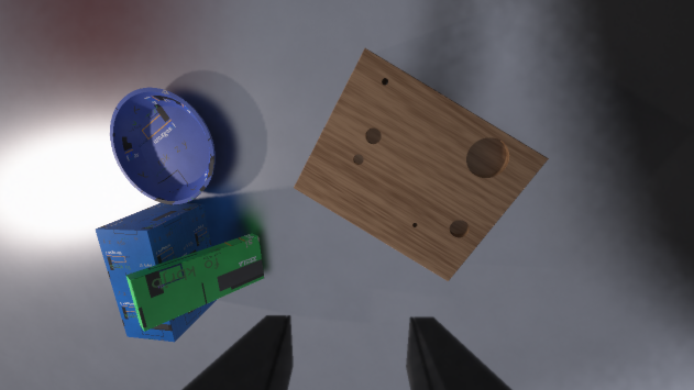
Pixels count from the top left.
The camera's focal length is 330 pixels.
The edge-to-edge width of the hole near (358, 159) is 0.9 cm.
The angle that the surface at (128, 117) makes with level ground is 55°.
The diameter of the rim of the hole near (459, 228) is 1.6 cm.
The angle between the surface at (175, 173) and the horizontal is 0°.
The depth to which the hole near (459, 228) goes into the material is 0.8 cm.
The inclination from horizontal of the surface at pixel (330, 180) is 0°.
